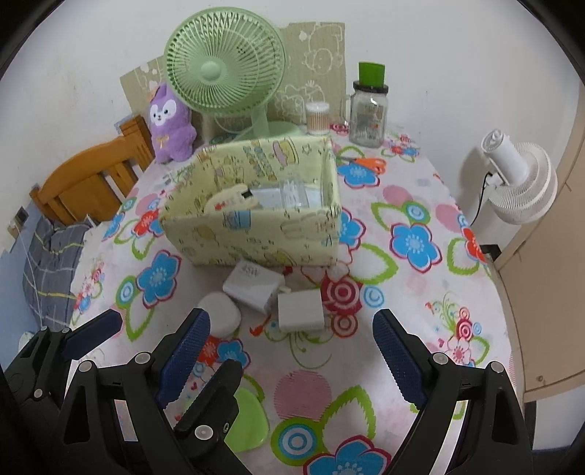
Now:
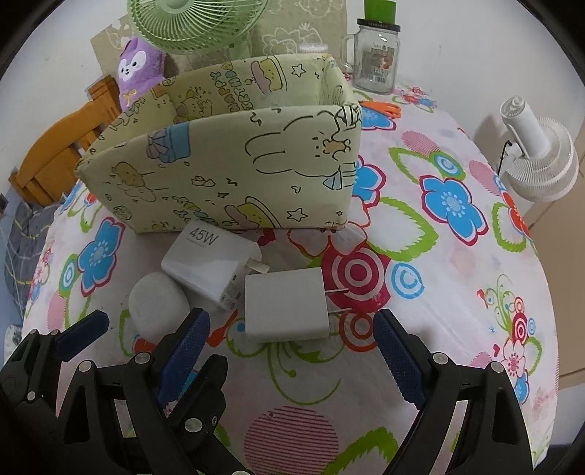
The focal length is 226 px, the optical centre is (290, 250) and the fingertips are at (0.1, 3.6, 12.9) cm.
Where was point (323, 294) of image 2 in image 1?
[321, 305]
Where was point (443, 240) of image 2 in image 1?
[402, 270]
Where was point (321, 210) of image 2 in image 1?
[320, 256]
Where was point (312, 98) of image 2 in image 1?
[316, 169]
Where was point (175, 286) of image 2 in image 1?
[231, 301]
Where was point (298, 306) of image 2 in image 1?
[307, 310]
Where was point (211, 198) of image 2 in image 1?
[257, 248]
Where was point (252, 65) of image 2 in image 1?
[274, 144]
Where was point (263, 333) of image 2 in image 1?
[288, 327]
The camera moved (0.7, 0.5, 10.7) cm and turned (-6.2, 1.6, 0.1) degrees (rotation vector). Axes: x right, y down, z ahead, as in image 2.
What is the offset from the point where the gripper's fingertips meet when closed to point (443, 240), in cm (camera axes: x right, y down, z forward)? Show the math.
Same point in image 1: (402, 270)
Lens distortion: too large to triangulate
Depth ≈ 15.4 cm
Right of the camera ≈ 12.5 cm
Down from the camera ≈ -0.8 cm
From the fingertips = (right, down, depth) − fingertips = (12.5, -0.8, 15.4) − (0.1, 3.6, 12.9) = (12.4, -4.4, 2.5) cm
Between the fingers? no
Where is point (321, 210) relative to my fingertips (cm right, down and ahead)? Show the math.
Same point in image 1: (320, 256)
Lens distortion: small
With the camera's turn undone = (320, 256) rotated by (6.2, -1.6, -0.1) degrees = (314, 231)
Disparity in y = 231 − 210 = 21 px
Pixels from centre = 231 − 250 = -19 px
Depth = (focal length × move down − pixels from centre × move ahead) ÷ disparity = (226 × 0.5 − (-19) × 10.7) ÷ 21 = (113 − (-203.3)) ÷ 21 = 316.3 ÷ 21 = 15.1 cm
Right of the camera = (x − centre x) × depth ÷ focal length = (321 − 290) × 15.1 ÷ 226 = 2.1 cm
Down from the camera = (y − centre y) × depth ÷ focal length = (210 − 250) × 15.1 ÷ 226 = -2.7 cm
From the fingertips = (right, down, depth) − fingertips = (2.1, -2.7, 15.1) − (0.1, 3.6, 12.9) = (2.0, -6.3, 2.2) cm
Between the fingers? no
